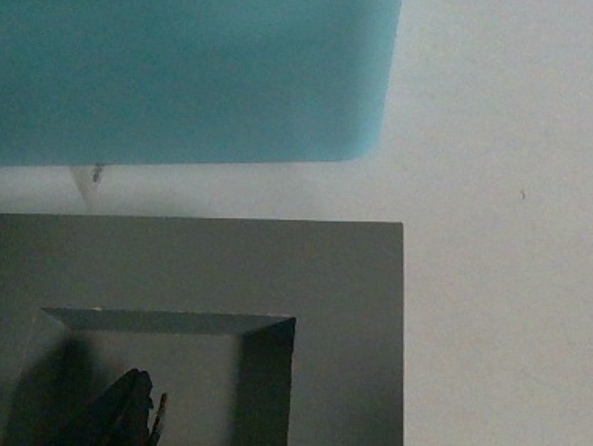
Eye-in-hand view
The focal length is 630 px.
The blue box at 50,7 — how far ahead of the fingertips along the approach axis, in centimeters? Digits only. 7.5
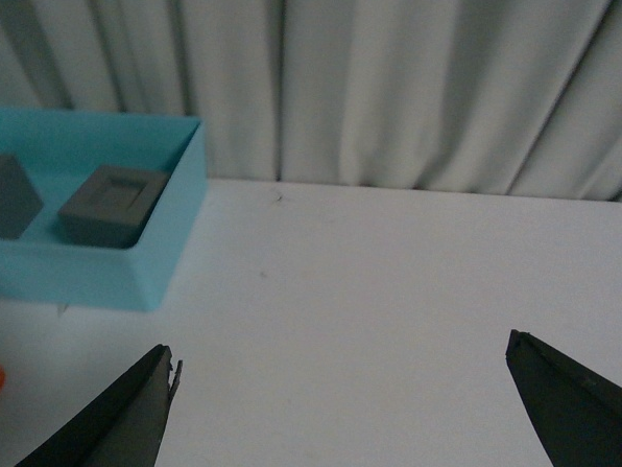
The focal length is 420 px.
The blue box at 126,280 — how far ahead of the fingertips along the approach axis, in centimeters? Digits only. 24.7
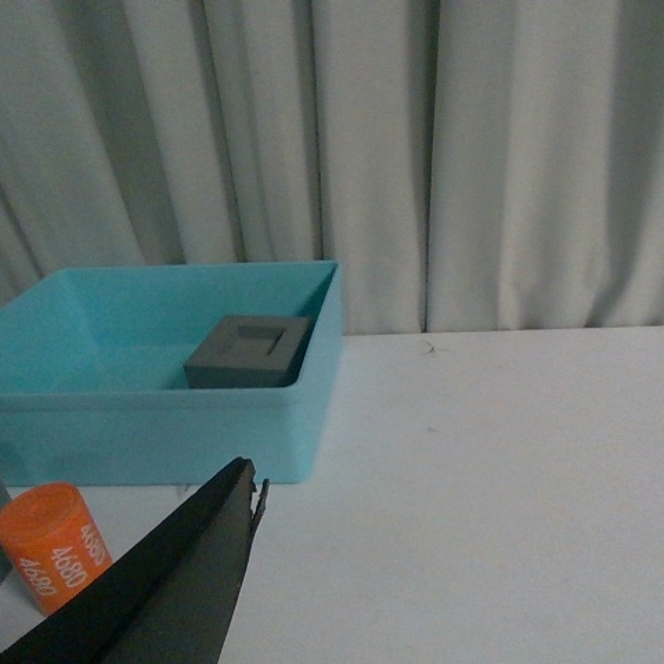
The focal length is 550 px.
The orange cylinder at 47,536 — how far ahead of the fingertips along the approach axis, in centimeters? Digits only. 14.2
